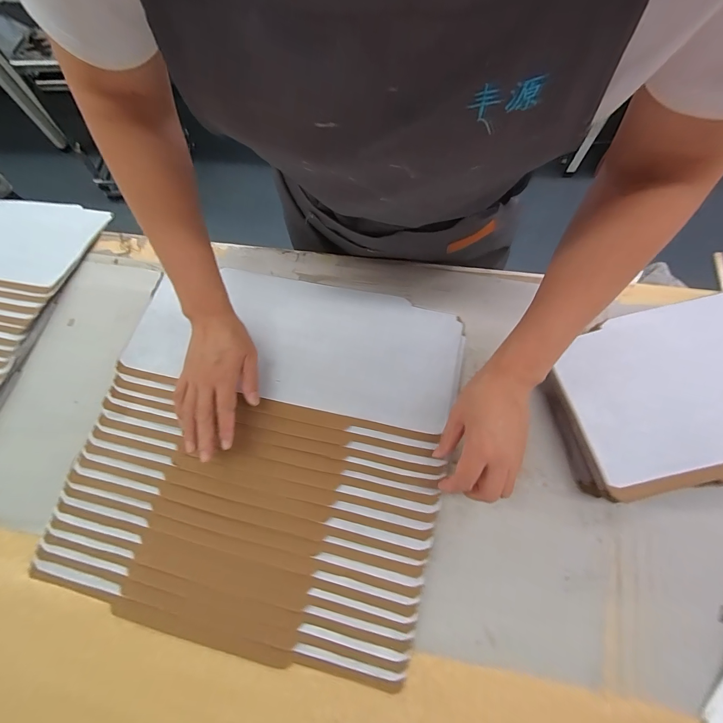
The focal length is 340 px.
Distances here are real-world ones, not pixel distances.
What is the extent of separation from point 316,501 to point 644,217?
0.398 metres

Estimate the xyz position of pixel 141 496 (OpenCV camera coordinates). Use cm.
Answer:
(-25.5, 15.7, 39.4)

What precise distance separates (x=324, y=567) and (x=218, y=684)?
148 millimetres

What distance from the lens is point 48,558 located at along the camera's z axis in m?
0.382

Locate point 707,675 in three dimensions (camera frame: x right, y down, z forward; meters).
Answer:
(0.328, 0.298, 0.322)

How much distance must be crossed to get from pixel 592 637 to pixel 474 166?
1.479 ft

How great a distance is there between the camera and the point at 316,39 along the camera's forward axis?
182 mm

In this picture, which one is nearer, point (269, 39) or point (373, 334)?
point (269, 39)

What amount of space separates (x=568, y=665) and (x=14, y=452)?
26.56 inches

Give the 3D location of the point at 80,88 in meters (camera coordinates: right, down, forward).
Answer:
(-0.229, -0.223, 0.278)

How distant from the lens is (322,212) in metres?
0.418

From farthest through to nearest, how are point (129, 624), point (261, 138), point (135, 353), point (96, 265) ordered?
point (96, 265) → point (135, 353) → point (129, 624) → point (261, 138)

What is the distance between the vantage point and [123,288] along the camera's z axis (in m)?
0.486

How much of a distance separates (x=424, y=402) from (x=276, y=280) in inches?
10.71

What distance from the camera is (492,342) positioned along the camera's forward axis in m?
0.447

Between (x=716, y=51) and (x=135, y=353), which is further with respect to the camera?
(x=135, y=353)

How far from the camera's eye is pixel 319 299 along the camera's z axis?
0.483 m

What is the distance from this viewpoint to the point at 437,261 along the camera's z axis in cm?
49.3

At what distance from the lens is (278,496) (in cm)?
38.2

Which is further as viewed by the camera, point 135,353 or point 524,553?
point 135,353

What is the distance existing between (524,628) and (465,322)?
345 mm

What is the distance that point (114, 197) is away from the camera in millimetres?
1474

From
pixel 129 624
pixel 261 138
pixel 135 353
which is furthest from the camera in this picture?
pixel 135 353
